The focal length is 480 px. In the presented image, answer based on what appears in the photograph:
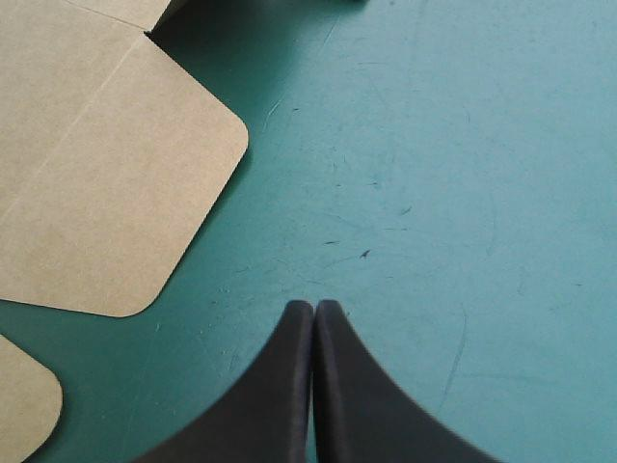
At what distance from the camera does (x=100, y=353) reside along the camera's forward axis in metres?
0.228

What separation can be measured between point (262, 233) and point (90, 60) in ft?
0.522

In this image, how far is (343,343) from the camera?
3.74 inches

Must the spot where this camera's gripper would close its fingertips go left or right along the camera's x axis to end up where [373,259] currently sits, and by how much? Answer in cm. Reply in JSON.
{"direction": "right", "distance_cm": 3.3}

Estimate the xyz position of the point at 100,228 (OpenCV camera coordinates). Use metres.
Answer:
(-0.110, 0.010, 0.254)

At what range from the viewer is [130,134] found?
27.5 centimetres

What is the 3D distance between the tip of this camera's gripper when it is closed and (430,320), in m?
0.124

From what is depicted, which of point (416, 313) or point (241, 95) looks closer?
point (416, 313)

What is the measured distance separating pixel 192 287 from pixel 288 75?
14.4cm

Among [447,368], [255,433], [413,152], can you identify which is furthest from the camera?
[413,152]

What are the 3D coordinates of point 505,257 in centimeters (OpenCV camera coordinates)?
(10.1, 2.4, 24.3)

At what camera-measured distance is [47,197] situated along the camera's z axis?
0.860ft

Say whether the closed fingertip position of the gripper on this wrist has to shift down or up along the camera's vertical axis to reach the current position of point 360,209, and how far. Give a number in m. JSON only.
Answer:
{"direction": "up", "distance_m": 0.032}

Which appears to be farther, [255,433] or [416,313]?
[416,313]

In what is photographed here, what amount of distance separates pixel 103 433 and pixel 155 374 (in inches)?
1.24

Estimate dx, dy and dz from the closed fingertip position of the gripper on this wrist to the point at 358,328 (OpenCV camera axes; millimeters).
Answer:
(23, 25, 107)

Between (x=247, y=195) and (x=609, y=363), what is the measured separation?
0.634ft

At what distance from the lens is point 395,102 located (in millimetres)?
288

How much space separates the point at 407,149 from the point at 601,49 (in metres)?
0.144

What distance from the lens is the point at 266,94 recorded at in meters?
0.294

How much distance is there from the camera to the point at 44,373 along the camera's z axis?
8.82 inches

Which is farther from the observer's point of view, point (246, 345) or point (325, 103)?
point (325, 103)

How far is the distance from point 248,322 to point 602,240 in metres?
0.183

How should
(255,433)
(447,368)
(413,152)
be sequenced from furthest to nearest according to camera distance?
(413,152), (447,368), (255,433)

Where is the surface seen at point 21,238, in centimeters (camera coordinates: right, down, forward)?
(-15.0, 1.6, 25.3)

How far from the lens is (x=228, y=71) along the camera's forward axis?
0.993ft

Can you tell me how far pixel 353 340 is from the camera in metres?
0.097
